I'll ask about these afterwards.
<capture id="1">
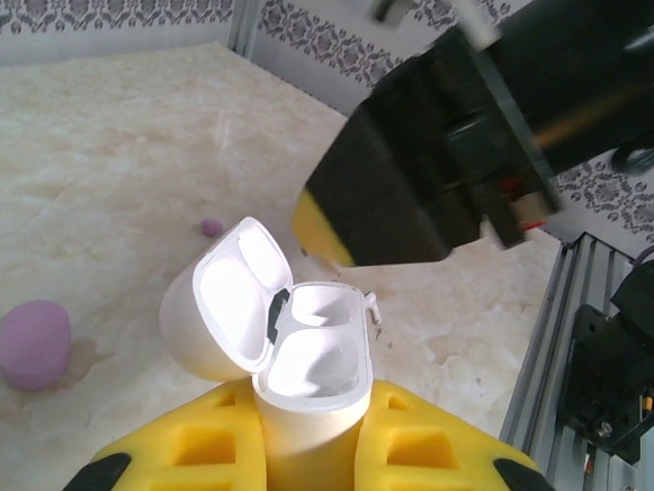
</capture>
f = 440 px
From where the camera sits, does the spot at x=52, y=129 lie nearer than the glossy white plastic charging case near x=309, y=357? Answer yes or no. no
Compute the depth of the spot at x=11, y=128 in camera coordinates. It's 18.2 inches away.
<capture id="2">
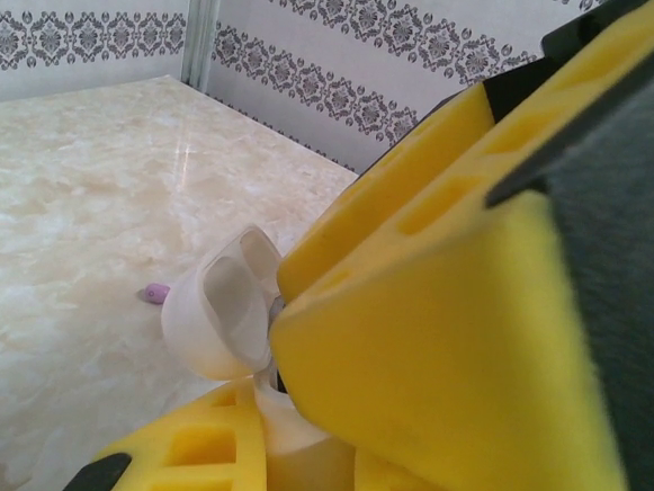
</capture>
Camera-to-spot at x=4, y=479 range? It's 9.5 inches away.
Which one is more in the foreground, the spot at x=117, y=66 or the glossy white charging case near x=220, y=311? The closer one is the glossy white charging case near x=220, y=311.
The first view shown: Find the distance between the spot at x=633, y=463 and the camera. I'd say 15.3 inches.
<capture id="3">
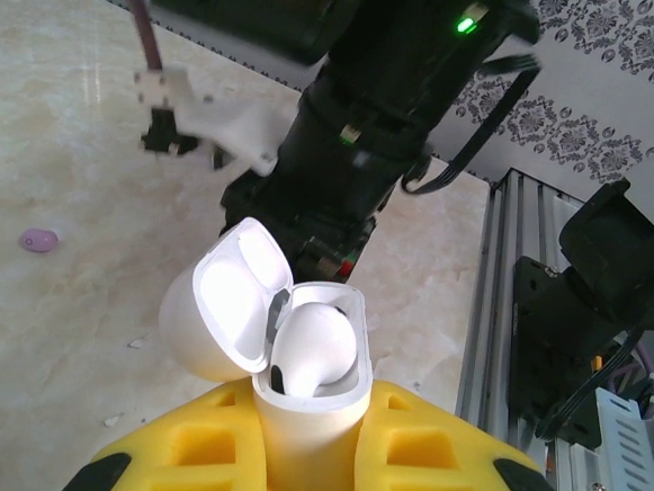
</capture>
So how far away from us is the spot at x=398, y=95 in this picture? 6.7 inches.
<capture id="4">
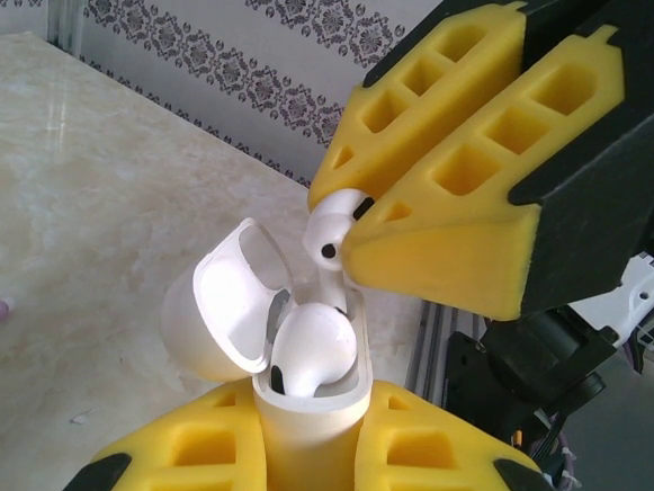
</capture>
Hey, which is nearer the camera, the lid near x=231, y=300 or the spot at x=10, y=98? Going with the lid near x=231, y=300.
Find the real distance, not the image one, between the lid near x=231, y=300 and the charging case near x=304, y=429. Around 1.0 inches, point to point.
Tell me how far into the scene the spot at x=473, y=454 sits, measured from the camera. Approximately 2.5 inches.
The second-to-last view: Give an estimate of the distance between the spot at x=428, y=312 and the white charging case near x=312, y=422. I get 13.0 inches.
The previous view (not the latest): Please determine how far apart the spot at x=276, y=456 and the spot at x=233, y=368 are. They're about 0.7 inches apart.
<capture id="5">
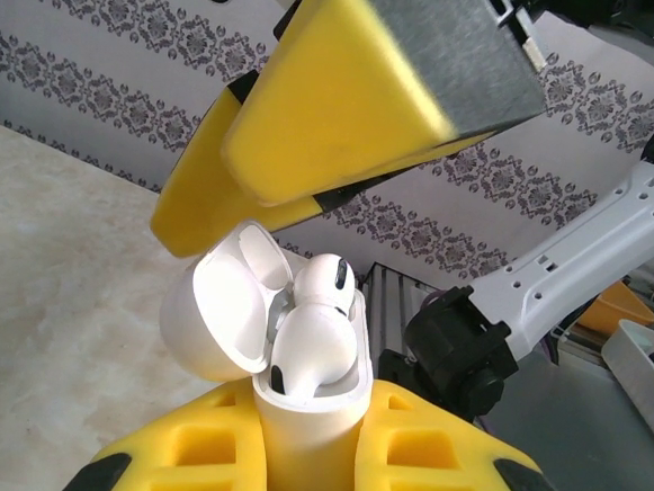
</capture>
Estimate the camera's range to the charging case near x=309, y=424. Estimated at 2.8 inches.
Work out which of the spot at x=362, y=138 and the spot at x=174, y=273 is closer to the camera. The spot at x=362, y=138 is the nearer one.
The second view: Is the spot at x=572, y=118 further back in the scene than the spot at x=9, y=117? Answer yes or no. no
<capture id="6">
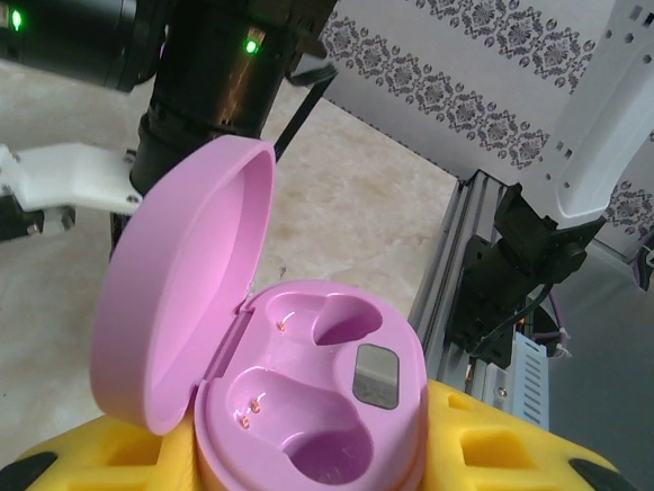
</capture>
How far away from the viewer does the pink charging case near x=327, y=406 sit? It's about 3.0 inches away.
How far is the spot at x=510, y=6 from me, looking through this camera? 25.0 inches from the camera.
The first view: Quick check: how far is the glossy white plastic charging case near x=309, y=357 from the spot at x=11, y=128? Somewhere around 20.8 inches.
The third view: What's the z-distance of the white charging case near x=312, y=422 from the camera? About 2.7 inches from the camera.
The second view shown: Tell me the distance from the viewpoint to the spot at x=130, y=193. Estimated at 19.1 inches.
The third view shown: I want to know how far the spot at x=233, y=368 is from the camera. It's about 2.8 inches away.
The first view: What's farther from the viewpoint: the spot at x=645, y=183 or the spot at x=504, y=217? I think the spot at x=645, y=183.
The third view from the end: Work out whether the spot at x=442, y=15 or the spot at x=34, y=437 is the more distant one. The spot at x=34, y=437 is deeper.
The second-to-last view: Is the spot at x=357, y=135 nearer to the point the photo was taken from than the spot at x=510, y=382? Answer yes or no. yes
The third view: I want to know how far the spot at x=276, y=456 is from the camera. It's roughly 2.9 inches from the lens.
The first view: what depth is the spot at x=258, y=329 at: Maybe 3.3 inches.
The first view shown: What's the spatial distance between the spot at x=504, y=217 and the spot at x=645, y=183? Best guess: 25.9 inches.
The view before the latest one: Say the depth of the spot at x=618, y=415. 24.7 inches from the camera.
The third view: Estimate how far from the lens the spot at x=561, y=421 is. I'd say 13.0 inches.
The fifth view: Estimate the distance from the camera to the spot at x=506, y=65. 3.6 inches.
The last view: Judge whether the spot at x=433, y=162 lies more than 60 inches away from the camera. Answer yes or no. no
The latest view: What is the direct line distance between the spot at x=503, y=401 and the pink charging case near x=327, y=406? About 15.5 inches apart.
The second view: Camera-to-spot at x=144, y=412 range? 11.7 inches or so.
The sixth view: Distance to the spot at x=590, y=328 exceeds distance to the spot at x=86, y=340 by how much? My estimate is 10.5 inches.
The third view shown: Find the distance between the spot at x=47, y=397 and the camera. That's 9.5 inches.
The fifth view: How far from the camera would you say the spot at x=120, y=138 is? 27.0 inches, roughly.
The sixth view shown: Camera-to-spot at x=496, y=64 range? Around 26.7 inches.
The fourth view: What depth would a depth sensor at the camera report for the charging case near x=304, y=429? About 2.8 inches.
